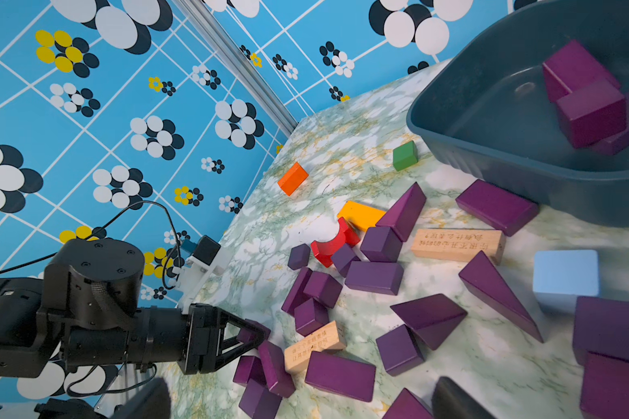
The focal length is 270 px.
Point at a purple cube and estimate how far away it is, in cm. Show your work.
Location: (339, 375)
Opposite edges: (307, 368), (374, 384)
Apparent size = √((374 - 307)² + (384 - 368)²) = 69 px
Physical size ≈ 6.2 cm
Depth = focal length · physical size / apparent size = 270 · 6.2 / 69 = 24.3 cm
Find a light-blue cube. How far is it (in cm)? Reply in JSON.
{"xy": [566, 276], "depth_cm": 17.0}
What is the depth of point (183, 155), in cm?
70.7
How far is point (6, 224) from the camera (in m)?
0.539
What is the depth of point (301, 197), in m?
0.521
